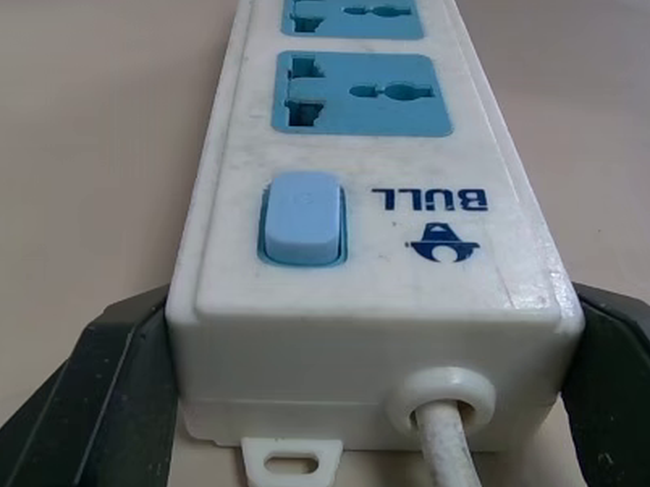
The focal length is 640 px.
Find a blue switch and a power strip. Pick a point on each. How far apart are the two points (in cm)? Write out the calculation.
Blue switch: at (303, 235), depth ≈ 9.0 cm
Power strip: at (371, 272), depth ≈ 9.0 cm
Difference in the image plane ≈ 1.1 cm
Depth difference = 9.0 − 9.0 = 0.0 cm
Total distance = √(difference in the image plane² + depth difference²) = √(1.1² + 0.0²) = 1.1 cm
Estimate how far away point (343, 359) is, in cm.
9.0
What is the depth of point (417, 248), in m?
0.093
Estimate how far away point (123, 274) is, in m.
0.132
